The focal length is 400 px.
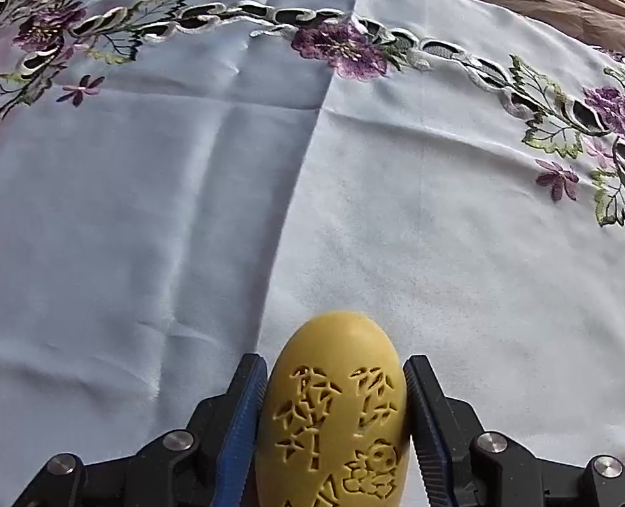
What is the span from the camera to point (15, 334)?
123 millimetres

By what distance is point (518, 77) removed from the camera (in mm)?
226

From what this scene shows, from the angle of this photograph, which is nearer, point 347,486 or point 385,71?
point 347,486

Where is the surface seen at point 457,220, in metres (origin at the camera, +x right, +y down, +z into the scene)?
(0.063, -0.015, 0.167)

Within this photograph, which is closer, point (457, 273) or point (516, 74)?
point (457, 273)

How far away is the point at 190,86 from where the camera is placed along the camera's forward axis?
19.0cm

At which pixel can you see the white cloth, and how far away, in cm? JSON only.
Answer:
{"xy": [206, 195], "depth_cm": 16.1}

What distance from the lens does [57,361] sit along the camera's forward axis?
0.122m

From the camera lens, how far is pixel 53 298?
133mm

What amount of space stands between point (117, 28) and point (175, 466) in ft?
0.864

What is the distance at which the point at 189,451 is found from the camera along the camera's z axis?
0.248 ft

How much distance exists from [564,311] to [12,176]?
0.883 ft

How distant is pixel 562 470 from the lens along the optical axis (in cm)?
6.8

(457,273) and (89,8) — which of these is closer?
(457,273)

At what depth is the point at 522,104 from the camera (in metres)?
0.212

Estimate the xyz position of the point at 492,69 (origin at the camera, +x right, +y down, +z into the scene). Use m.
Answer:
(0.118, -0.123, 0.226)

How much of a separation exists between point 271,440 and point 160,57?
0.678 ft

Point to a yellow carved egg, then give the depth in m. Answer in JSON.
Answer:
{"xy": [333, 443], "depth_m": 0.094}

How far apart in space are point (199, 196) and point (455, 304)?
11.2 cm
